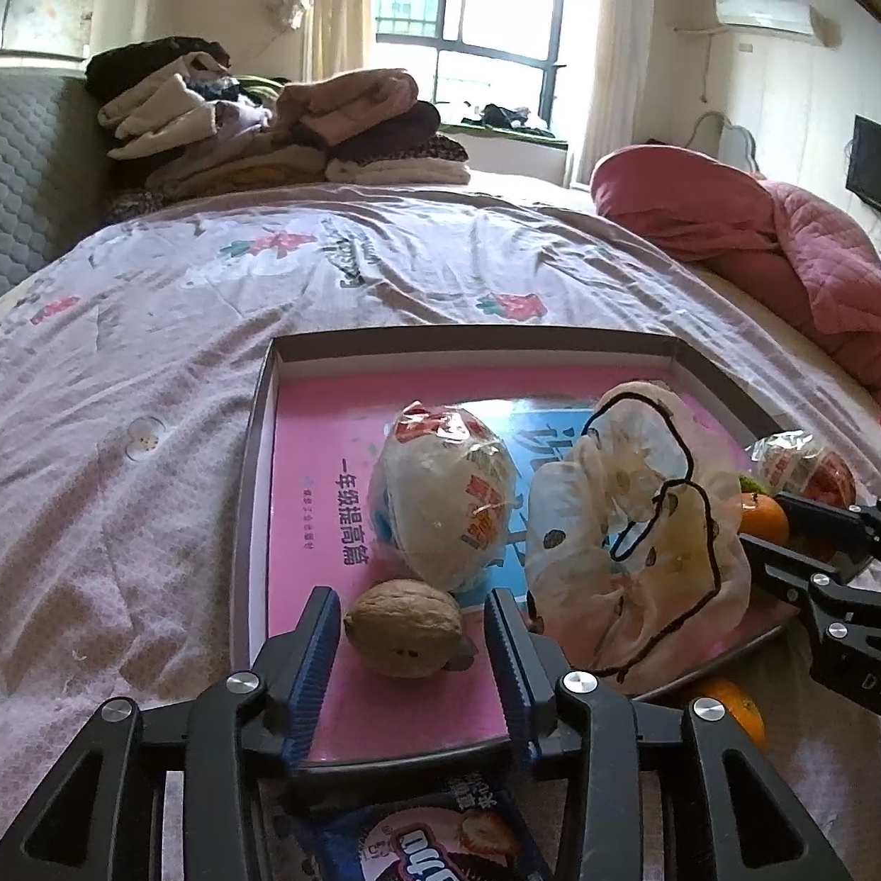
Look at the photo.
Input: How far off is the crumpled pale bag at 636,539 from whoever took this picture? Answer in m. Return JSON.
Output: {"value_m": 0.141}
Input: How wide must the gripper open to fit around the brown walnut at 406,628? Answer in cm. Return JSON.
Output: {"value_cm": 3.3}
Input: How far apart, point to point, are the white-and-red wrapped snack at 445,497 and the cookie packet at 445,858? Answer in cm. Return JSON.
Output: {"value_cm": 10.5}
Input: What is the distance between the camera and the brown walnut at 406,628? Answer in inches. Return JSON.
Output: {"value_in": 4.6}
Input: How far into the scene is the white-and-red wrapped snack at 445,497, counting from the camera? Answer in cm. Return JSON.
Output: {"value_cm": 13.4}
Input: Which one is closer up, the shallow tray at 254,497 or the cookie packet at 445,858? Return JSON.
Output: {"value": "cookie packet"}
